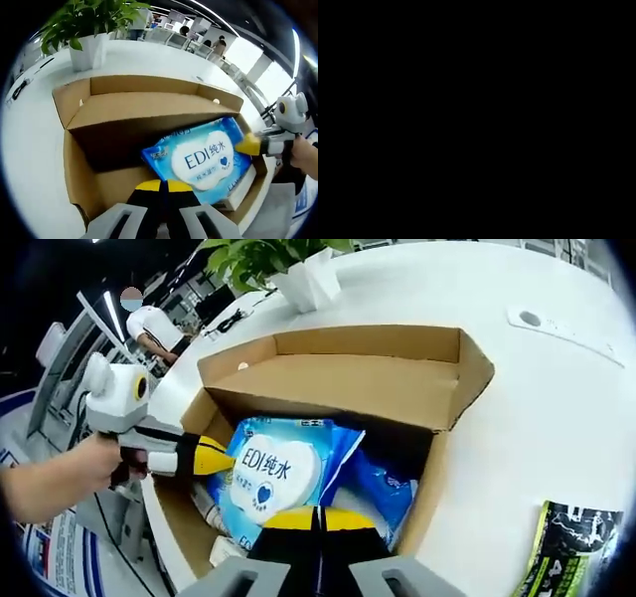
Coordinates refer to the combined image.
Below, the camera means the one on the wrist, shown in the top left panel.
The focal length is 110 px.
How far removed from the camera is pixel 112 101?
0.452 feet

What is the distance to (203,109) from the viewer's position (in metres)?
0.15

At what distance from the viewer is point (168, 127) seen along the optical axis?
125 millimetres

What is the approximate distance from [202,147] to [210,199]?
0.252 ft

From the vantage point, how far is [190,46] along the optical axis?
274.0 centimetres

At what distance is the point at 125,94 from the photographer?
0.19m

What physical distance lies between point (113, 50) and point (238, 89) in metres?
0.95

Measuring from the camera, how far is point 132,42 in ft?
1.75

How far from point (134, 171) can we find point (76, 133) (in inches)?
4.07

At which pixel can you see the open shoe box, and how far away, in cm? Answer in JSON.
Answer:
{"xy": [124, 107], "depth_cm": 11.6}

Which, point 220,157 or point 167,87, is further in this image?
point 167,87

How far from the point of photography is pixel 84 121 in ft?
0.25

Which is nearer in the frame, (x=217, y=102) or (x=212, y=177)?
(x=212, y=177)

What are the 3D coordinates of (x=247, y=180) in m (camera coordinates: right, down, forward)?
(0.151, 0.091, 0.128)

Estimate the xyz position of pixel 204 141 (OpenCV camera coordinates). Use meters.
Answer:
(0.059, 0.018, 0.143)

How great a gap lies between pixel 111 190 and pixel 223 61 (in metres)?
5.28

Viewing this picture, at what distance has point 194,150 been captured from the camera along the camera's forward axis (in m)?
0.13
